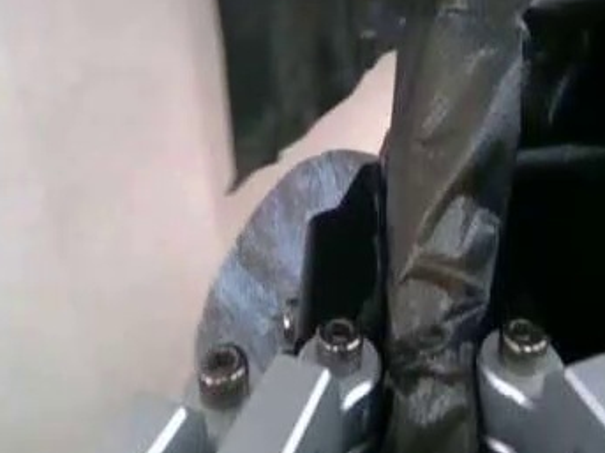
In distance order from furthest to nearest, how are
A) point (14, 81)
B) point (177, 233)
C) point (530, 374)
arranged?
point (177, 233) → point (14, 81) → point (530, 374)

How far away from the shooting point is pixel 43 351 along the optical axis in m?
0.330

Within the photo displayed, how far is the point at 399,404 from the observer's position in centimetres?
9.4

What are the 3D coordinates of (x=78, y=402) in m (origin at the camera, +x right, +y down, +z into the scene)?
(-0.135, 0.080, 0.361)

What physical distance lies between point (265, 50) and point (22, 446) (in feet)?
0.874

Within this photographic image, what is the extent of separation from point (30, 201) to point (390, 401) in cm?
23.6

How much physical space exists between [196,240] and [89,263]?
0.056 metres

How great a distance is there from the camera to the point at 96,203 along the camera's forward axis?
0.964 feet

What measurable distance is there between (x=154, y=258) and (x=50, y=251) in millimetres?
52

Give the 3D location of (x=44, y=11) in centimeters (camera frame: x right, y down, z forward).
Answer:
(-10.4, -6.6, 23.9)

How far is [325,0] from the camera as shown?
0.226m

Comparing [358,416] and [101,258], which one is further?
[101,258]

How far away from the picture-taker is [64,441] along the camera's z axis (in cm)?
37.4

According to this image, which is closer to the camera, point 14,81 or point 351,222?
point 351,222

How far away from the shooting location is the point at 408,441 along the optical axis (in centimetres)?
9.3

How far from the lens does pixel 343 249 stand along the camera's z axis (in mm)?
111

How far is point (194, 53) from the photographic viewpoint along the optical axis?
27.3cm

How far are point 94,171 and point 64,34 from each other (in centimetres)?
5.6

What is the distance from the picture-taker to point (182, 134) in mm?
292

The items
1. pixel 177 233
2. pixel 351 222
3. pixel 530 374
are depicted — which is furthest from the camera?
pixel 177 233

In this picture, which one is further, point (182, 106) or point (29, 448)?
point (29, 448)

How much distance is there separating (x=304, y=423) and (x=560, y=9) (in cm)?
7.9

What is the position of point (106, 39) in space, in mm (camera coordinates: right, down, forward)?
(-85, -61, 254)
